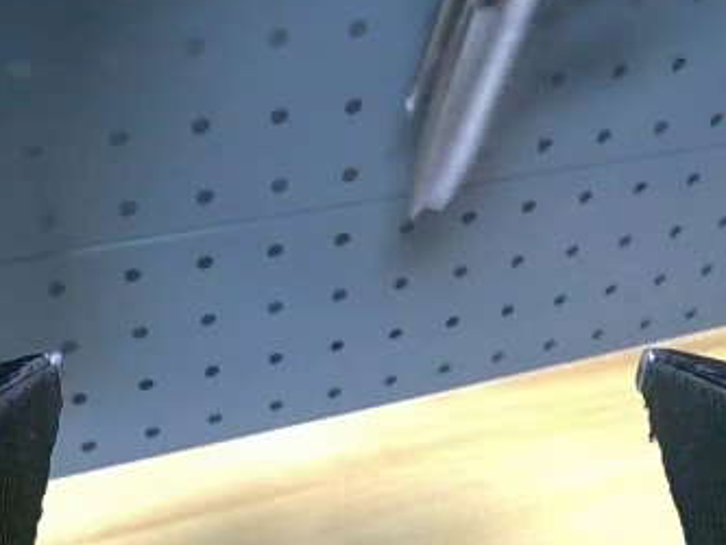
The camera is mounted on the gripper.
depth to point <657, 182> (inches)	13.2
point <280, 1> depth estimate (inches)	9.3
point <35, 413> depth estimate (inches)	3.6
